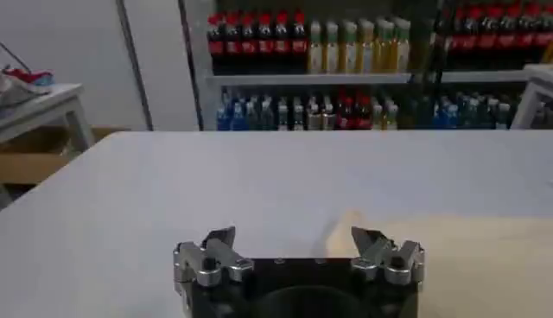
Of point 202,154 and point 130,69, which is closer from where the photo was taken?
point 202,154

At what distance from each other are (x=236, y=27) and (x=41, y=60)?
1.557m

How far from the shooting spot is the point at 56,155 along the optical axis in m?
1.730

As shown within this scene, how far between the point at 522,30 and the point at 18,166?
2669mm

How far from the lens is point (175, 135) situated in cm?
54.6

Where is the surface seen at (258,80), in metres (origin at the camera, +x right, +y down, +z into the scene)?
(-0.082, -0.357, 1.243)

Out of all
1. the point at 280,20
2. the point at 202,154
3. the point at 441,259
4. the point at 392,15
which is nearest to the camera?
the point at 441,259

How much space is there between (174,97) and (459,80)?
1.668 metres

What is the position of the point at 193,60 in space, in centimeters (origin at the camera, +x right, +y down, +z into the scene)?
(-34.2, -41.6, 115.3)

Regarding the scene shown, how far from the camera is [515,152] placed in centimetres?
45.8

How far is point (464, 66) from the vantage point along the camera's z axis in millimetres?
1199

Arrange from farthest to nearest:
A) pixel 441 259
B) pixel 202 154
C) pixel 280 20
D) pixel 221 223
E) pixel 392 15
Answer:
pixel 392 15
pixel 280 20
pixel 202 154
pixel 221 223
pixel 441 259

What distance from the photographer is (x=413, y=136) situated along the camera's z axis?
0.519 metres

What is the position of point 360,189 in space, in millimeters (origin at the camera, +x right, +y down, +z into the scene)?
(110, 36, 379)

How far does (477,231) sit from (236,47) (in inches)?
44.69

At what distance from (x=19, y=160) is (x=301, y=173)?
2052 millimetres

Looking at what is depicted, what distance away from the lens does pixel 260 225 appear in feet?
1.061

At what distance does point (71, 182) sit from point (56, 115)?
647 mm

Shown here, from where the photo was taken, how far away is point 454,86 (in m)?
1.394

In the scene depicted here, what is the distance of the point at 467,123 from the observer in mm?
1280

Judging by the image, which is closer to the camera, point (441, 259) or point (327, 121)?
point (441, 259)

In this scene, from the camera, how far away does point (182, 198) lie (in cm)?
37.3

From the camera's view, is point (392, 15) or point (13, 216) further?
point (392, 15)
